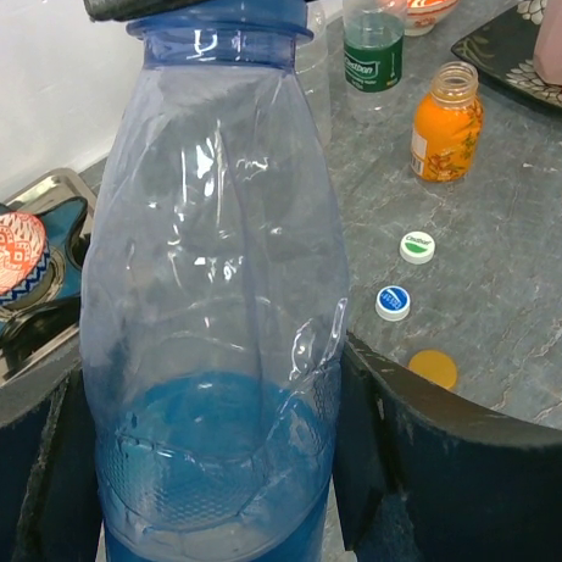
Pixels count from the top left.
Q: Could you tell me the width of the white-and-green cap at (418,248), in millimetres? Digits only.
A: 33
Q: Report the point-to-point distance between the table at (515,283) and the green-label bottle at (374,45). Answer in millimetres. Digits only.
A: 274
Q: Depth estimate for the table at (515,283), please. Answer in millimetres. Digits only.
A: 435
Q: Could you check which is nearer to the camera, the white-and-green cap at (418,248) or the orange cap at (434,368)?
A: orange cap
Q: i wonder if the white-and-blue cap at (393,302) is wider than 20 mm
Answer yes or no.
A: yes
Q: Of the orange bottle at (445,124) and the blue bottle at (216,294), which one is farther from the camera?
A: orange bottle
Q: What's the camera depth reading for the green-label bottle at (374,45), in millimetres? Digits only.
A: 488
